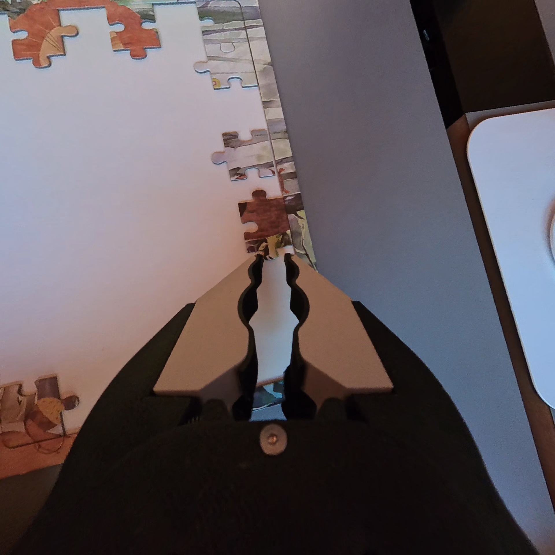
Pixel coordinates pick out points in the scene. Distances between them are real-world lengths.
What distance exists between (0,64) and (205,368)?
243 mm

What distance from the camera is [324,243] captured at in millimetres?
163

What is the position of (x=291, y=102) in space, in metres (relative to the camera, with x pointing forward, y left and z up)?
(0.170, -0.010, 0.128)

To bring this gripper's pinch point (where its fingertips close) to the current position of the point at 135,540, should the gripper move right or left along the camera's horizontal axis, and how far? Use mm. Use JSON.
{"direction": "left", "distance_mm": 22}

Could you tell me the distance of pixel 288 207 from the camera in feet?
0.534

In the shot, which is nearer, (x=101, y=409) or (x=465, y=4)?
(x=101, y=409)

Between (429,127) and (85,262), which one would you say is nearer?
(85,262)

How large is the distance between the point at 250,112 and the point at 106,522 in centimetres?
20.4

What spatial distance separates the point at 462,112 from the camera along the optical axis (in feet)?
0.610

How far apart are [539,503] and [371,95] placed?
0.314 metres

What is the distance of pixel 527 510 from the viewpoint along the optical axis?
0.160m

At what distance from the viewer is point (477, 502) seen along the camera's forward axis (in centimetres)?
4.5

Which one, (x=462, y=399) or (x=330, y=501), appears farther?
(x=462, y=399)

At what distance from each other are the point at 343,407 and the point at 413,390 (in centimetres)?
2.1

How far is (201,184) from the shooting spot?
0.518 feet

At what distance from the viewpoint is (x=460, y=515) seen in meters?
0.040

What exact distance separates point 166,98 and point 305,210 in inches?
4.83

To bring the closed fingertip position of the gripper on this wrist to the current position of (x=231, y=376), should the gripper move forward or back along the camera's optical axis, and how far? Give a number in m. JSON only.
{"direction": "back", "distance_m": 0.085}

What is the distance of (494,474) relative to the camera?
0.160 metres

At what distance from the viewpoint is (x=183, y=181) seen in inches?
6.17

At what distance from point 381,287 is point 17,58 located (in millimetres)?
286

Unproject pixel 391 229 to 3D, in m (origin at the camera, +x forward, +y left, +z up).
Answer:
(0.169, -0.083, 0.035)

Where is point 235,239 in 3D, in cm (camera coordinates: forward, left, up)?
(15.7, 2.8, 2.6)

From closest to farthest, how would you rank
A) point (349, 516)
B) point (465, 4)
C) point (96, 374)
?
point (349, 516), point (96, 374), point (465, 4)

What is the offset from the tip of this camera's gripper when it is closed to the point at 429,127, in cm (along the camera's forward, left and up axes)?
(2.6, -11.8, 10.3)

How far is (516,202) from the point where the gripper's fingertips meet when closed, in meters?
0.191

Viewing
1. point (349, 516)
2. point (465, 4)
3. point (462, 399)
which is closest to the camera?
point (349, 516)
